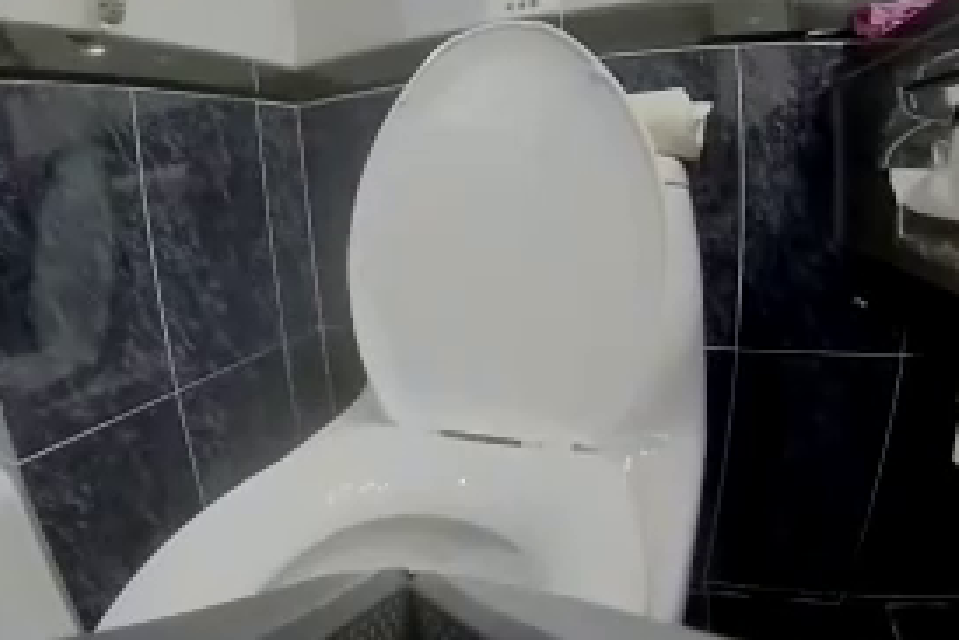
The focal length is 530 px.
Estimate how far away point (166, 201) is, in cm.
65.2
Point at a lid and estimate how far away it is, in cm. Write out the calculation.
Position in the image: (505, 243)
Edges: (351, 232), (663, 232)
Size in pixels = 663 − 351 = 312 px
Physical size ≈ 33.3 cm
Depth = focal length × physical size ÷ size in pixels = 530 × 33.3 ÷ 312 = 56.6 cm
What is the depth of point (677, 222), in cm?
48.8
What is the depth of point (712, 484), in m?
0.711
